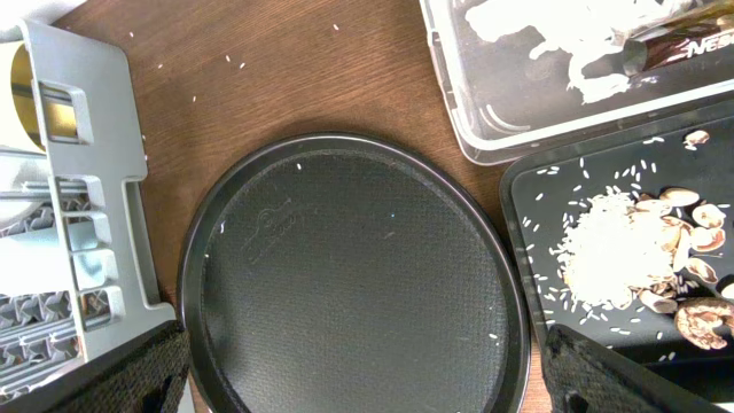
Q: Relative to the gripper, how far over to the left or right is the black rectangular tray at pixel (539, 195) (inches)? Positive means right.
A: 5.6
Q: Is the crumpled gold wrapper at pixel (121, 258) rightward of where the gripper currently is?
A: Not in this picture
